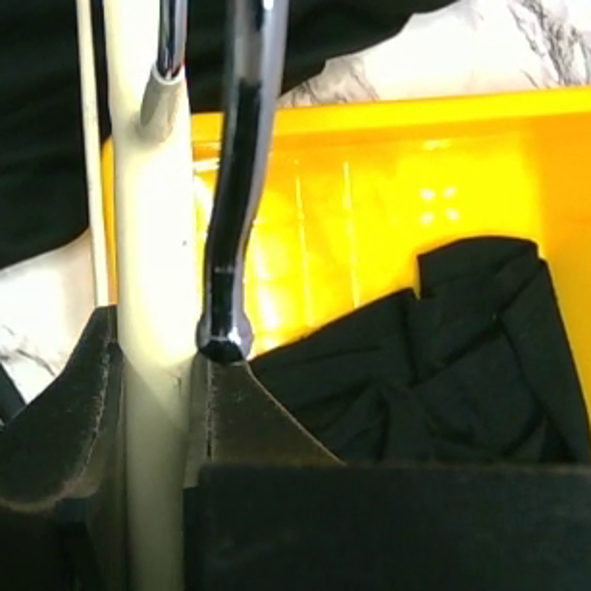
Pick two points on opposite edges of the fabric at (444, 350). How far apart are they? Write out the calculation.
Real size ≈ 15.1 cm
Endpoints: (278, 349), (570, 351)
Size in the image = √((570 - 278)² + (351 - 349)²) = 292 px
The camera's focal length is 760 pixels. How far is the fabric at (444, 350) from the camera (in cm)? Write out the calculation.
Distance = focal length · real size / size in the image = 760 · 15.1 / 292 = 39.3 cm
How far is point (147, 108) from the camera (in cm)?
11.0
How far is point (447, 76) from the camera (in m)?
0.384
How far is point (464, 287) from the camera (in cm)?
38.0
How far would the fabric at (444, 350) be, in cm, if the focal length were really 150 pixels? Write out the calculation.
Distance = focal length · real size / size in the image = 150 · 15.1 / 292 = 7.8 cm
